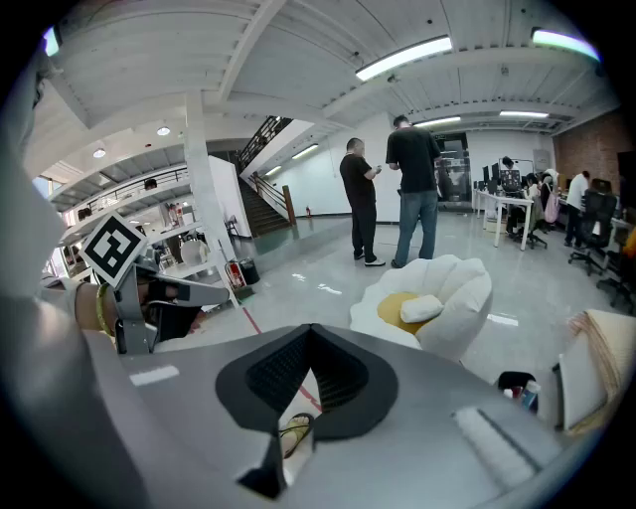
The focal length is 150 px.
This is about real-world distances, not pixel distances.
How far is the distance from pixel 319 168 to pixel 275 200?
6.223 ft

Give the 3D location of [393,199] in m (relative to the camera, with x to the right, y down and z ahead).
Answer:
(1.889, -1.314, 3.378)

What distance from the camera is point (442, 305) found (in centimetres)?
59.8

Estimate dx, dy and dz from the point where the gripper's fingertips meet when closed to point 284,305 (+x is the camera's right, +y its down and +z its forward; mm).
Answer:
(-320, 493, 1366)

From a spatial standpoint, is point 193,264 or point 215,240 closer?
point 193,264

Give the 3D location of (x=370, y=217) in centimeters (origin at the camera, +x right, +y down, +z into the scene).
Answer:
(62.7, -41.2, 168.3)

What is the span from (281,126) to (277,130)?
0.330 metres

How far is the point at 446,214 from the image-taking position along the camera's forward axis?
3523mm

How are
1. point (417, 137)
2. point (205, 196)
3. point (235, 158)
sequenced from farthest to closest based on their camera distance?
point (235, 158) > point (205, 196) > point (417, 137)

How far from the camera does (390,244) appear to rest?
2.461m

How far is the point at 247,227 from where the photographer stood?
387.5 centimetres

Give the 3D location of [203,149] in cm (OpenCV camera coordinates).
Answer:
(-144.6, -131.2, 142.3)

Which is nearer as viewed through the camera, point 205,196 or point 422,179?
point 422,179

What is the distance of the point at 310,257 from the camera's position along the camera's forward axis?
2570 mm

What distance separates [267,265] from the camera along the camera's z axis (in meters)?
2.319

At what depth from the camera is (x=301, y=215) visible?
6098 mm

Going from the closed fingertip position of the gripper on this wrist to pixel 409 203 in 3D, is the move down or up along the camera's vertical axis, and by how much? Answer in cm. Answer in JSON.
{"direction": "up", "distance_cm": 55.6}

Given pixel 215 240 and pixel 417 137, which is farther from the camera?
pixel 215 240

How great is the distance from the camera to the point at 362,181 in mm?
1549

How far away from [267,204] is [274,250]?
12.457ft

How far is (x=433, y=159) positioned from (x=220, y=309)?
9.456 feet

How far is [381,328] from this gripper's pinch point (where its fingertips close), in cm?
75.4

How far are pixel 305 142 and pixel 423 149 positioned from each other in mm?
4245

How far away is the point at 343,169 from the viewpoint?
5.258ft

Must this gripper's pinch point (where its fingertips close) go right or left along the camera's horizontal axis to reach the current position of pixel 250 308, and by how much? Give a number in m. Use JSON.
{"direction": "left", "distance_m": 0.708}

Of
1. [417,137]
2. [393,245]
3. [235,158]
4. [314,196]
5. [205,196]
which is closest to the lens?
[417,137]

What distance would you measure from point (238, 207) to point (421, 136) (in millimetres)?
4197
